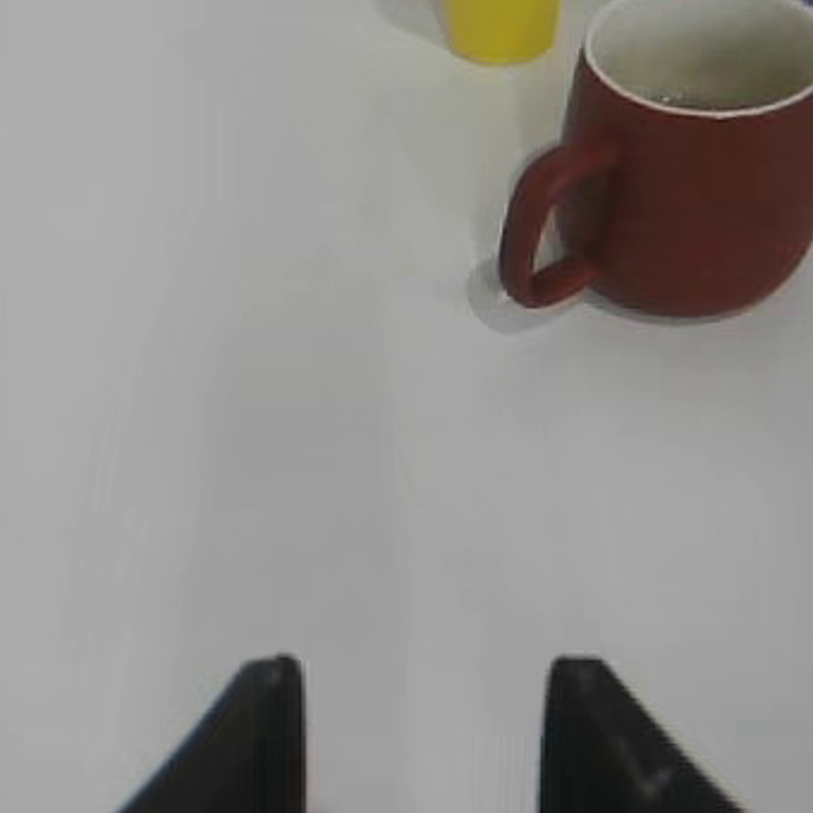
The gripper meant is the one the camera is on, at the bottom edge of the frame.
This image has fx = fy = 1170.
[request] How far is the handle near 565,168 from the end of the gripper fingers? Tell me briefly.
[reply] Something like 27.1 cm.
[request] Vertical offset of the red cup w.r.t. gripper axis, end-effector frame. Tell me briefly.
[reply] Go 1.7 cm up.
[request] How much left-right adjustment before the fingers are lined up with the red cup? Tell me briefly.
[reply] That's 8.4 cm right.
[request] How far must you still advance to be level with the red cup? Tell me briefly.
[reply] Still 26.6 cm.
